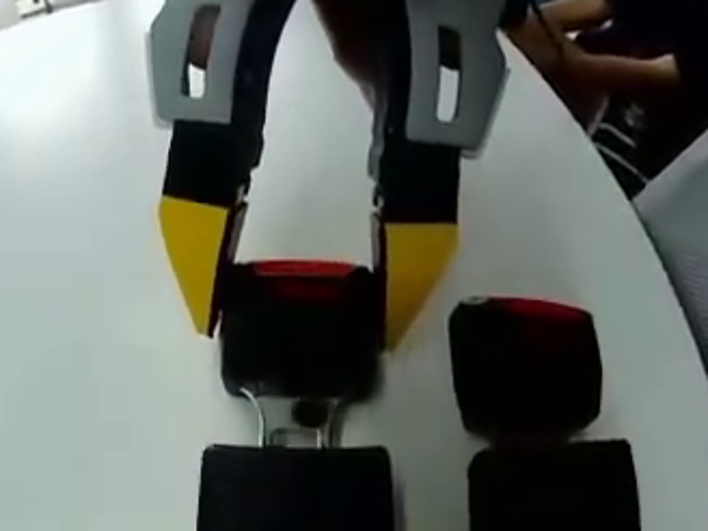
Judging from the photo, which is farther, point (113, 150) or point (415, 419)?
point (113, 150)

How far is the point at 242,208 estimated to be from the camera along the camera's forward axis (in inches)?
5.18

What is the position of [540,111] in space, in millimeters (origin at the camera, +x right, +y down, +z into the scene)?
(139, -120, 307)

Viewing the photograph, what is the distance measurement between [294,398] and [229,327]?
1.16 inches

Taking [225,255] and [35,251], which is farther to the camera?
[35,251]

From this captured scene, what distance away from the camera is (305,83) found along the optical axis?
11.24 inches

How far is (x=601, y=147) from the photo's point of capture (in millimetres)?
711

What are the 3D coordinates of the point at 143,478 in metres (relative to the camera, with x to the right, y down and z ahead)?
(-0.064, 0.063, 0.117)

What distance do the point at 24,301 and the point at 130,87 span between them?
18.8 cm

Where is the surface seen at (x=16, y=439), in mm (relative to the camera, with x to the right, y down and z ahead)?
(-116, 54, 117)

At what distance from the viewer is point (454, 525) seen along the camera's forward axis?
0.120 meters

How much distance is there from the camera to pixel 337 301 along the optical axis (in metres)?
0.139

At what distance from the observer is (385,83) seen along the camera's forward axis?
5.09 inches

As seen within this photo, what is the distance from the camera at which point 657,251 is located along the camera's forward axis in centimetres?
23.9

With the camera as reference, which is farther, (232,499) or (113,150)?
(113,150)

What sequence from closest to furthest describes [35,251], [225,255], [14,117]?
[225,255]
[35,251]
[14,117]

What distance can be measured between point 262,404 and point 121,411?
49 mm

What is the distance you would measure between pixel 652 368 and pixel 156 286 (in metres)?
0.216

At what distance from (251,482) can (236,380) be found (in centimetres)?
4.3

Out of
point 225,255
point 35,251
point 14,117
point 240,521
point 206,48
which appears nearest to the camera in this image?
point 240,521

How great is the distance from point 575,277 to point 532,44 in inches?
25.63

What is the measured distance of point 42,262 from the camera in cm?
16.9

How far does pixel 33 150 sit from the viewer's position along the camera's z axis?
227 millimetres
